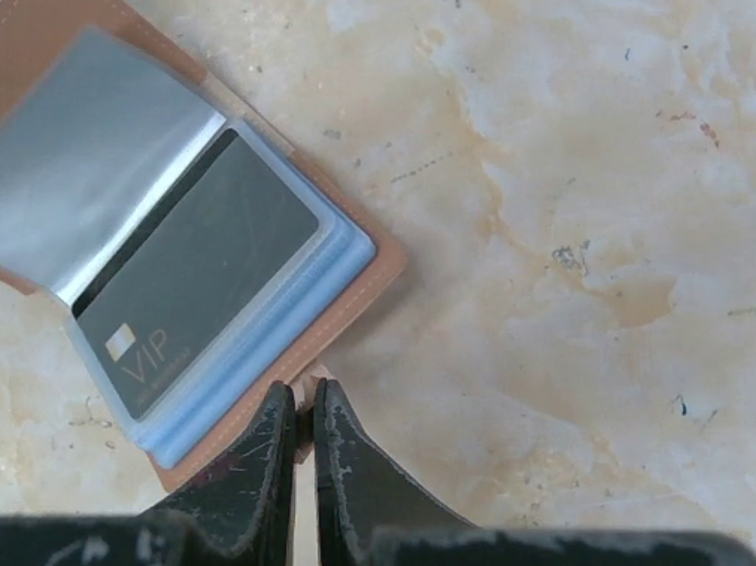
How far does the grey credit card at (218,234) extend at its longest in mm? Number only.
85
Camera-to-grey credit card at (218,234) range in mm? Number only.
202
